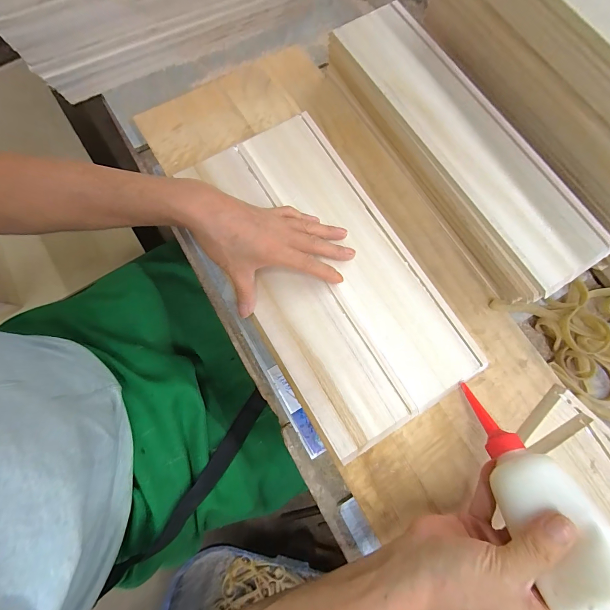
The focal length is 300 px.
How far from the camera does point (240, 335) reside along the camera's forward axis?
0.349 meters

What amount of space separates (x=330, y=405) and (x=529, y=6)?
0.431 metres

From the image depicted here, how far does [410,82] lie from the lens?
0.351 m

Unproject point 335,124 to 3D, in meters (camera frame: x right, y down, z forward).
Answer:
(0.040, -0.238, 0.402)

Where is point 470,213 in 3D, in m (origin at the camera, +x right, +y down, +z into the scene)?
(0.172, -0.095, 0.316)

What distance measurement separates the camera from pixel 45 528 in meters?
0.189

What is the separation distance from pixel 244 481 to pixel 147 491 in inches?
4.17

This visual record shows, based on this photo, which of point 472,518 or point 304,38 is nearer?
point 472,518

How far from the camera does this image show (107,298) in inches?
15.57

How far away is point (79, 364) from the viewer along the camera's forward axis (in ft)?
1.013

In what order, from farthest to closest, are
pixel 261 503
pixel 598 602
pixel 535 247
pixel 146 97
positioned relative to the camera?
pixel 146 97, pixel 261 503, pixel 535 247, pixel 598 602

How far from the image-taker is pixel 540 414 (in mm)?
322

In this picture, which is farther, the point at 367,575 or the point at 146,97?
the point at 146,97

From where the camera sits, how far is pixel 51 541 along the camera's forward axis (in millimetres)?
190

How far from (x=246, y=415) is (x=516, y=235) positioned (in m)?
0.378

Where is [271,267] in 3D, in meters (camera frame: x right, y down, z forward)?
(-0.038, -0.042, 0.344)

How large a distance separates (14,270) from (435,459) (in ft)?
2.662

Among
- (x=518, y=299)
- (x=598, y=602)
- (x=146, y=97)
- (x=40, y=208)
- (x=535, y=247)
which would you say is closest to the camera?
(x=598, y=602)

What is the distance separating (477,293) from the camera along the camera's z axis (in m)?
0.357

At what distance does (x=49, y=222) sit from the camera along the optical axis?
27.9 centimetres

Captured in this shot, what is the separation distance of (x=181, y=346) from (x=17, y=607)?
0.945 feet

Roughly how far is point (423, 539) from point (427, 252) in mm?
288

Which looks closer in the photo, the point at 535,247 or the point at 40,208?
the point at 40,208
